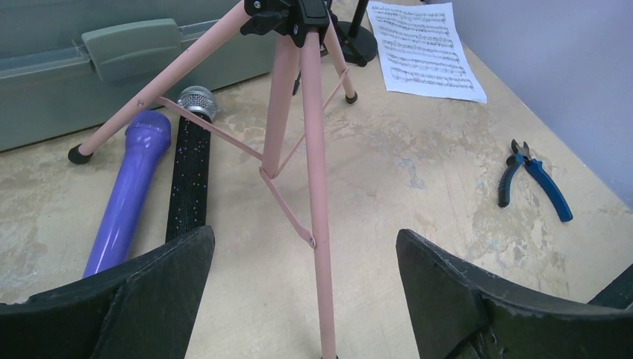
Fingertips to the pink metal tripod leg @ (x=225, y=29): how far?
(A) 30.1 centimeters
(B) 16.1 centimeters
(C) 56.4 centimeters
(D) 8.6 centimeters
B
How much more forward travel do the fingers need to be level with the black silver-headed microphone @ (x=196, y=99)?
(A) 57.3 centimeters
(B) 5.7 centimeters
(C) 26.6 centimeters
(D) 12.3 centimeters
C
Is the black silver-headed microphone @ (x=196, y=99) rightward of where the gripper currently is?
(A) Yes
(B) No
B
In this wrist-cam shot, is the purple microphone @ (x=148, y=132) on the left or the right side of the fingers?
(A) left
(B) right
A
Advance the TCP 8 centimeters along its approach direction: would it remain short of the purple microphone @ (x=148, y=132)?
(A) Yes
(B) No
A
